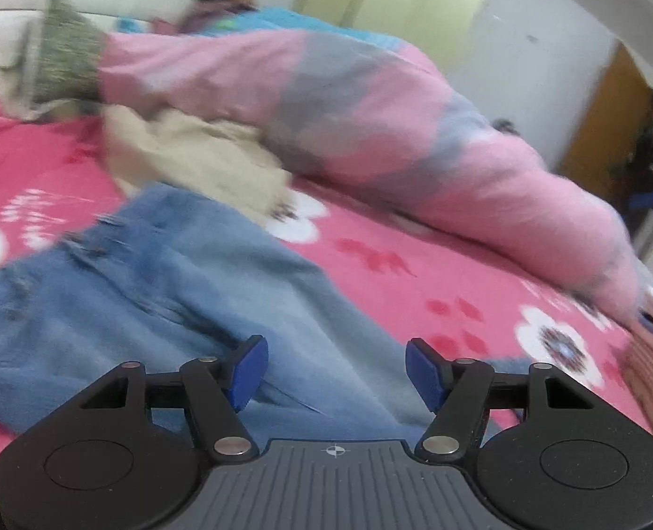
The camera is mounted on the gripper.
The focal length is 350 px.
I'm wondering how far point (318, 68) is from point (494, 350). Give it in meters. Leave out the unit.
0.521

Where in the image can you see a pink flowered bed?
(430, 281)

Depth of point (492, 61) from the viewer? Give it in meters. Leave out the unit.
1.960

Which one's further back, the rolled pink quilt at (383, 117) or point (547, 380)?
rolled pink quilt at (383, 117)

